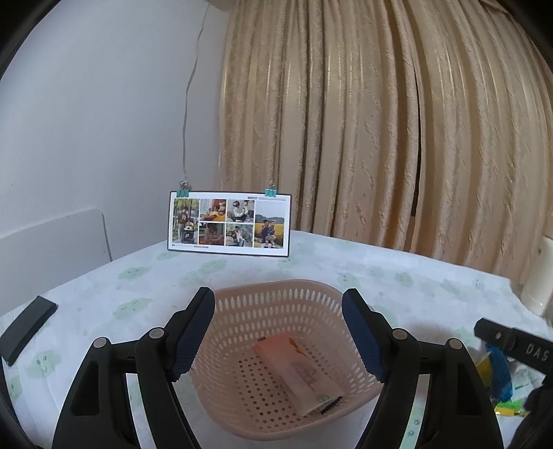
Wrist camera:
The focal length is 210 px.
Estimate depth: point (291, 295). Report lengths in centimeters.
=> Maybe 24.6 cm.
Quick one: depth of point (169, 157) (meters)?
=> About 0.902 m from the camera.
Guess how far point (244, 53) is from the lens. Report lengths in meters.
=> Its depth is about 0.907 m.
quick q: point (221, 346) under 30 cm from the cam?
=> Yes.
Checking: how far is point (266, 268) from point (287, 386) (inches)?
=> roughly 11.2 in
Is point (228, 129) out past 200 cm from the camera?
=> No.
